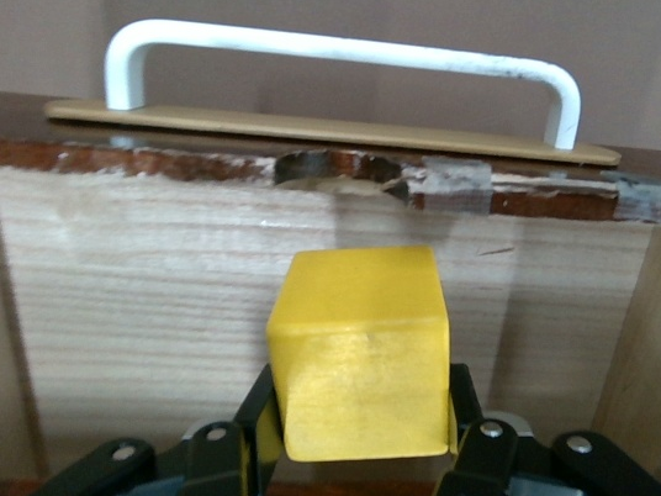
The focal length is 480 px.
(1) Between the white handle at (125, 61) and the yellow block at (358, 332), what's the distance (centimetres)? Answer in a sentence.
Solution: The vector from the white handle at (125, 61) to the yellow block at (358, 332) has a length of 11.8cm.
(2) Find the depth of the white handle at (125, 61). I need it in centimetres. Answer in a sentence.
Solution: Measured from the camera, the white handle at (125, 61) is 15.7cm away.
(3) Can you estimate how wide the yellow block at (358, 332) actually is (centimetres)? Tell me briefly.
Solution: The yellow block at (358, 332) measures 4.8cm across.
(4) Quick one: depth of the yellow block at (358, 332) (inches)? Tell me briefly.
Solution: The yellow block at (358, 332) is at a depth of 5.0in.
